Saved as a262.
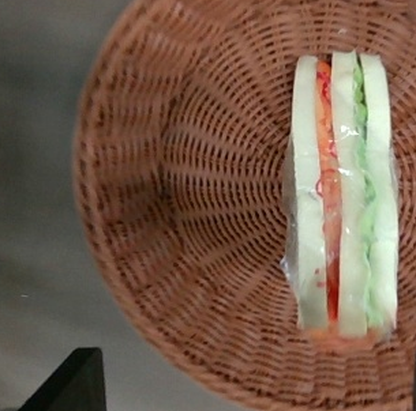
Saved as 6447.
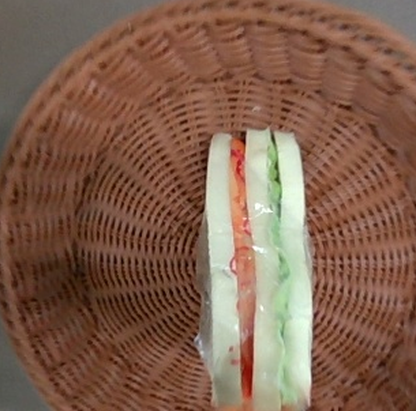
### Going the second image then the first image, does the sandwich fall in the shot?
No.

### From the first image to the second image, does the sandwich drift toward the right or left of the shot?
Left.

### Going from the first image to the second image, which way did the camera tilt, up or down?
Up.

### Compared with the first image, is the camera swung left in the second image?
No.

